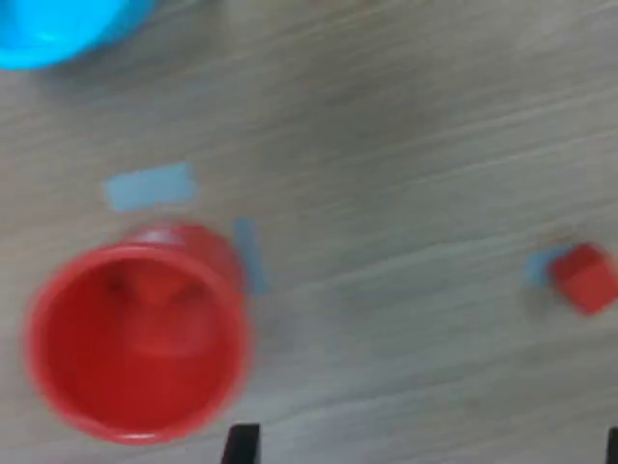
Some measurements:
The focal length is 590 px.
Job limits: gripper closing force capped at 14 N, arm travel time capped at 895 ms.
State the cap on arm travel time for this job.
The arm travel time is capped at 895 ms.

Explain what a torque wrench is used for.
A torque wrench is used to tighten a bolt or nut to a specific torque.

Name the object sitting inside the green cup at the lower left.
The cup at the lower left is red, not green, and there seems to be a small red object inside it.

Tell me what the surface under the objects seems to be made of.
It looks like wood or a wood-grain laminate.

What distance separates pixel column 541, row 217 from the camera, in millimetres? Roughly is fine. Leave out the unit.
316

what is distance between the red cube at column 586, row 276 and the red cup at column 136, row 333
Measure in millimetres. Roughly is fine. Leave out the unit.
237

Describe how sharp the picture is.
The picture is blurry, with soft edges on everything in view.

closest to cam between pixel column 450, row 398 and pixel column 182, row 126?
pixel column 182, row 126

